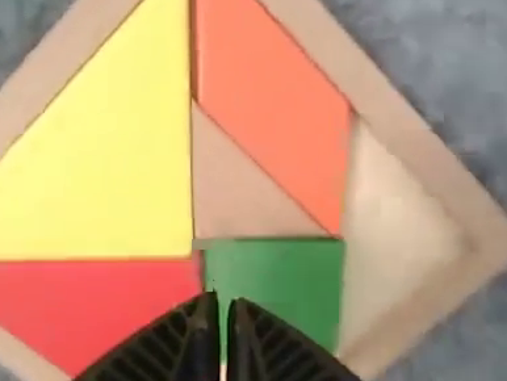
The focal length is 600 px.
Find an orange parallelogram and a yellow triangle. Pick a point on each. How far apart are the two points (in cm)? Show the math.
Orange parallelogram: at (269, 87), depth ≈ 14.6 cm
Yellow triangle: at (96, 164), depth ≈ 14.8 cm
Offset in the image plane ≈ 4.7 cm
Depth offset = 14.8 − 14.6 = 0.2 cm
Straight-line distance = √(offset in the image plane² + depth offset²) = √(4.7² + 0.2²) = 4.7 cm
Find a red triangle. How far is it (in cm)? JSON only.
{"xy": [59, 302], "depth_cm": 15.7}
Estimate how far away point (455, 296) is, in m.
0.171
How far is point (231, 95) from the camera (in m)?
0.145
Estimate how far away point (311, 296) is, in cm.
16.5
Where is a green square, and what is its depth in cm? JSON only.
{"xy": [283, 284], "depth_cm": 16.3}
